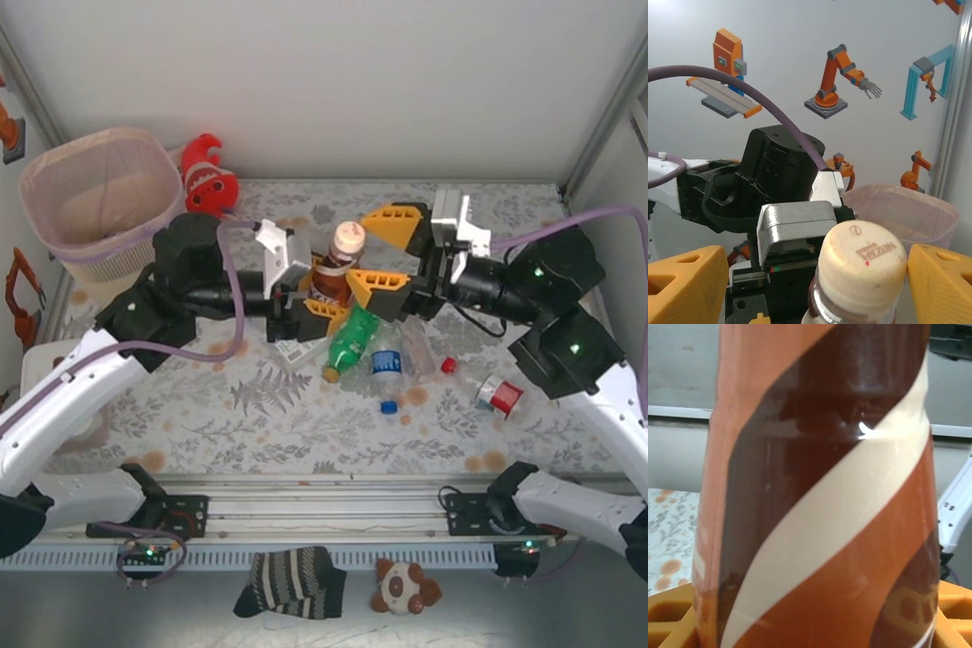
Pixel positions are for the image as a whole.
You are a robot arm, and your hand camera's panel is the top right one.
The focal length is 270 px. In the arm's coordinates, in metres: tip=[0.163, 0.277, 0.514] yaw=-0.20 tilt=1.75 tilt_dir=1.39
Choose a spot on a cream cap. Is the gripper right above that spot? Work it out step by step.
Cream cap: at (864, 258)
Going straight down, the gripper lands at: (814, 296)
Gap right in the picture ≈ 0.015 m
Gap up in the picture ≈ -0.004 m
Picture right, in the arm's axes = (cos(yaw), sin(yaw)) = (cos(-0.20), sin(-0.20)) = (0.980, -0.199)
Picture up, in the arm's axes = (-sin(yaw), cos(yaw)) = (0.199, 0.980)
Move = gap right × picture right + gap up × picture up = 0.015 × (0.980, -0.199) + (-0.004) × (0.199, 0.980) = (0.014, -0.007) m
New position = tip + move = (0.163, 0.277) + (0.014, -0.007) = (0.177, 0.270) m
Distance to move = √(0.014² + (-0.007)²) = 0.016 m
Lined up (within 0.02 m)? 0.016 < 0.02, so yes
